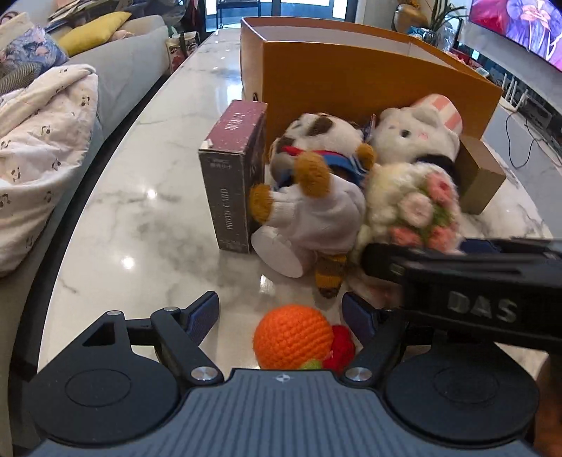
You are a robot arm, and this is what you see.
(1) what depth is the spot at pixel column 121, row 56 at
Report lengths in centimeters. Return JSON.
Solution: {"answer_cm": 73.7}
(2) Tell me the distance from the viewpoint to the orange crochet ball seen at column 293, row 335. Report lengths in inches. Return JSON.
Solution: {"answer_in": 4.4}
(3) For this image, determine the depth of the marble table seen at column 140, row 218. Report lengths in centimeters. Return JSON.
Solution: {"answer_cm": 19.8}
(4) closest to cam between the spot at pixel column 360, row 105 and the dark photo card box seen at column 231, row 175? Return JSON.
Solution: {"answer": "dark photo card box seen at column 231, row 175"}
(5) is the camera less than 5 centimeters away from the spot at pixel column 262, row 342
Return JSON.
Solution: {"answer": false}
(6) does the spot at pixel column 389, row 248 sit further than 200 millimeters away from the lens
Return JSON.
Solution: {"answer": false}
